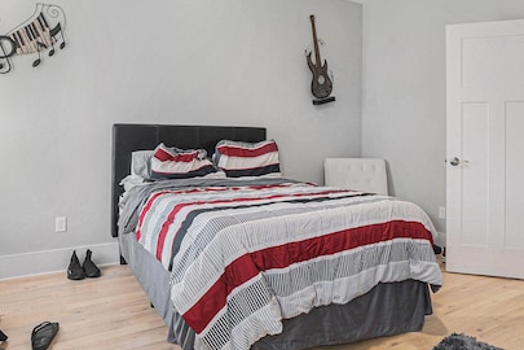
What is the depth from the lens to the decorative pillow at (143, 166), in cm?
331.4
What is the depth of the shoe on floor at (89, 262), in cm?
313.7
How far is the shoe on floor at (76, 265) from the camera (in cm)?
309.2
